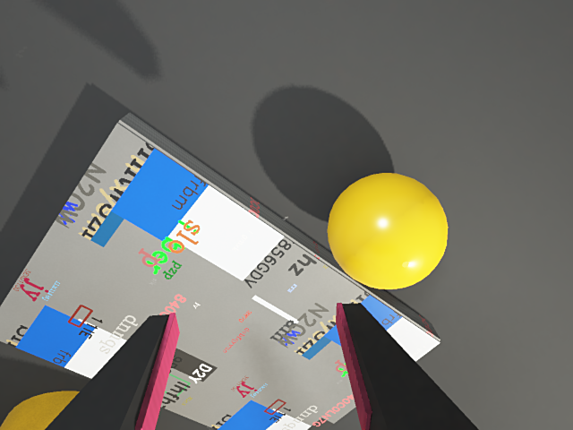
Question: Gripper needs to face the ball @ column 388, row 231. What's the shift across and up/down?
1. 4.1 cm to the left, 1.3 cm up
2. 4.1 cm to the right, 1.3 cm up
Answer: 2

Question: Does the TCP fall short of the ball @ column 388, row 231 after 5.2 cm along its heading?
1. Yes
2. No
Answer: 2

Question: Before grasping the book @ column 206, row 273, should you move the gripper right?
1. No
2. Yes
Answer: 1

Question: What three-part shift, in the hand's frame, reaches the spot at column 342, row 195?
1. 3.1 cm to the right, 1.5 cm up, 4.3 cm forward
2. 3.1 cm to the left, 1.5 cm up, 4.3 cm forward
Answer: 1

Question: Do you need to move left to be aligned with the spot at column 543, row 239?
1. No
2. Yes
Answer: 1

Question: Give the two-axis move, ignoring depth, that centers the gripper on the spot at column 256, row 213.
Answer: 0.1 cm to the left, 0.6 cm up.

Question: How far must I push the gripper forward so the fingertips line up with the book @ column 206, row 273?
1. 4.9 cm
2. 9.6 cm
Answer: 1

